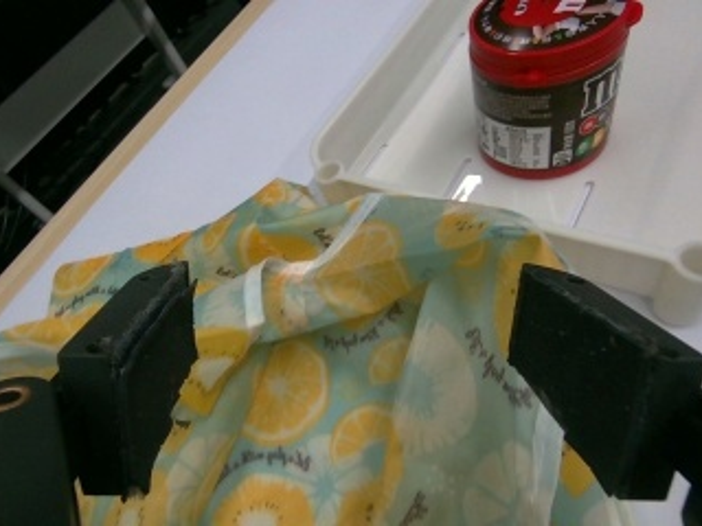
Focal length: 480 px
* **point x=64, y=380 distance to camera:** 63 millimetres
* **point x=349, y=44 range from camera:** 393 millimetres
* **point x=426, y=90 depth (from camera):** 327 millimetres
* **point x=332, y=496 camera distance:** 195 millimetres
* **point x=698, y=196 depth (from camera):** 229 millimetres
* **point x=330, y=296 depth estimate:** 213 millimetres
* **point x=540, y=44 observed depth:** 198 millimetres
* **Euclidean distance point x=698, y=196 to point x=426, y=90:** 169 millimetres
